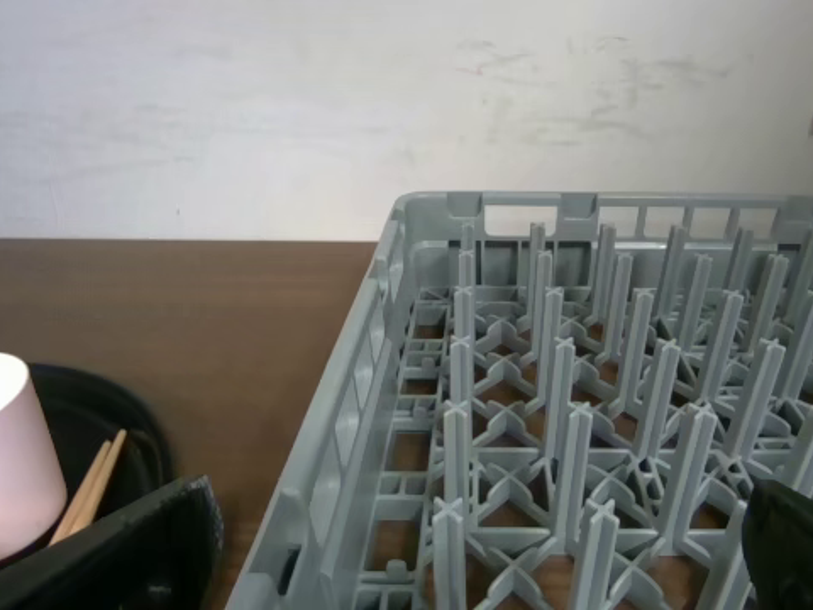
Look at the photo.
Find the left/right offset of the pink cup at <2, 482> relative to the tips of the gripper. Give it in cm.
left by 21.4
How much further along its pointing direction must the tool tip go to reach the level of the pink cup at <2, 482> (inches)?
4.6
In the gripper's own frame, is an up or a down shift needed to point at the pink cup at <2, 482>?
down
